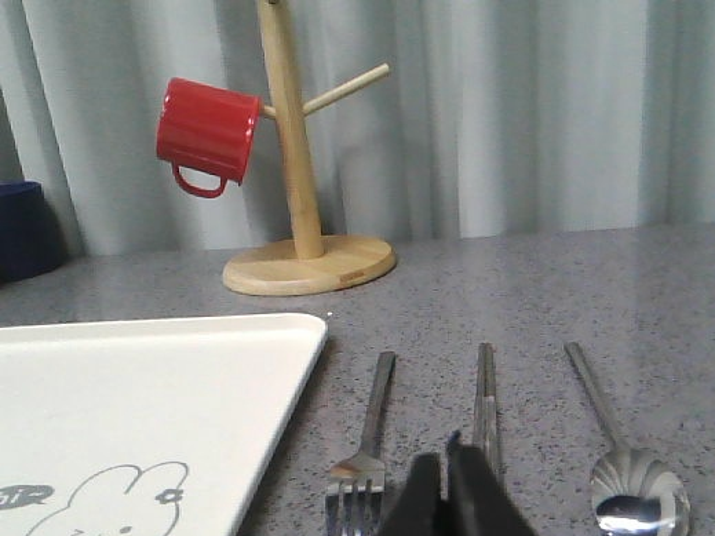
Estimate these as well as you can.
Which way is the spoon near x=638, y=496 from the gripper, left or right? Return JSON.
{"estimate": "right"}
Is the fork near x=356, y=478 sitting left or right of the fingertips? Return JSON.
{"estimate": "left"}
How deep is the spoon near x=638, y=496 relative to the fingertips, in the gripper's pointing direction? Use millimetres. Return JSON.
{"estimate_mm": 126}
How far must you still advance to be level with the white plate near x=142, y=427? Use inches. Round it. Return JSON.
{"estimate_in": 8}
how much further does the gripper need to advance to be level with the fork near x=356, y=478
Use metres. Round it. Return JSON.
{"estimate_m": 0.13}
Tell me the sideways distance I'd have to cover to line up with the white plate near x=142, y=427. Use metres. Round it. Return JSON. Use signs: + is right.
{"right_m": -0.16}
